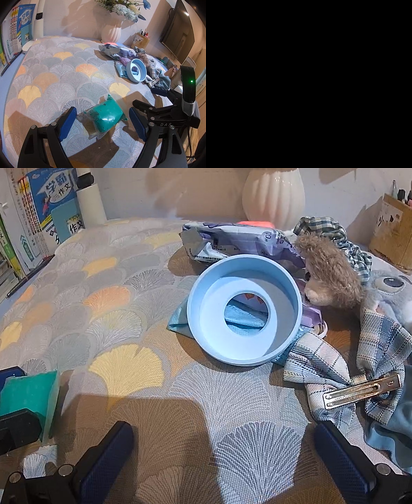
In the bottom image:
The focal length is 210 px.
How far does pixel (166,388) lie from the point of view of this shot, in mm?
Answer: I'd say 123 mm.
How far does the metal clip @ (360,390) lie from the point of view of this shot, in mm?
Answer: I'd say 91 mm.
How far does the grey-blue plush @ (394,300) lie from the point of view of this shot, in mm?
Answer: I'd say 100 mm.
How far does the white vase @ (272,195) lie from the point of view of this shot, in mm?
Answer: I'd say 229 mm.
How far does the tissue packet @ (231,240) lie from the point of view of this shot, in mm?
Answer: I'd say 168 mm.
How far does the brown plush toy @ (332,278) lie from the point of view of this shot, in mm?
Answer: I'd say 113 mm.
